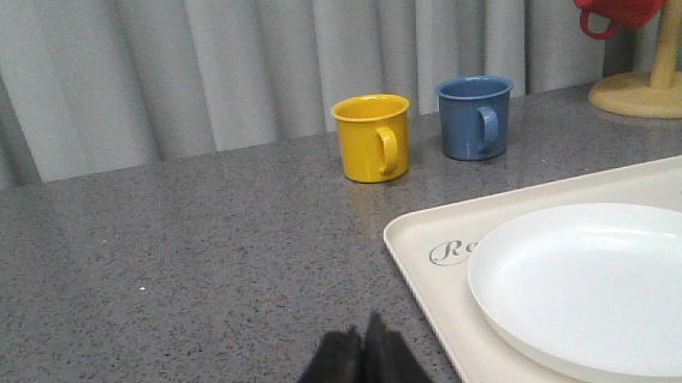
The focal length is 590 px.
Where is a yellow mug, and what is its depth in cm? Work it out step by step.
Pixel: (360, 129)
Endpoints: (339, 138), (407, 138)
Size in pixels = 407 - 339 = 68 px
Actual size ≈ 6.7 cm
Depth = focal length * actual size / size in pixels = 590 * 6.7 / 68 = 58.1 cm
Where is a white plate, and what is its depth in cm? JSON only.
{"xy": [620, 295], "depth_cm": 38.3}
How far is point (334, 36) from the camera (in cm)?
69.7
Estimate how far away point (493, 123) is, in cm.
58.0
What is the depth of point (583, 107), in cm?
72.4
